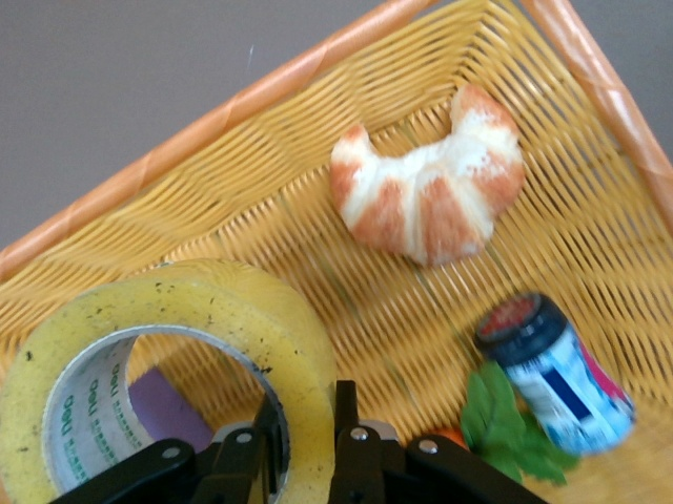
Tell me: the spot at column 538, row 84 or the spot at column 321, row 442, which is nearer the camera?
The spot at column 321, row 442 is closest.
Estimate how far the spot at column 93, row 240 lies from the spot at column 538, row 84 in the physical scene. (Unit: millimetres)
232 millimeters or so.
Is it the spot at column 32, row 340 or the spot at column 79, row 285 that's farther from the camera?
The spot at column 79, row 285, it's more distant.
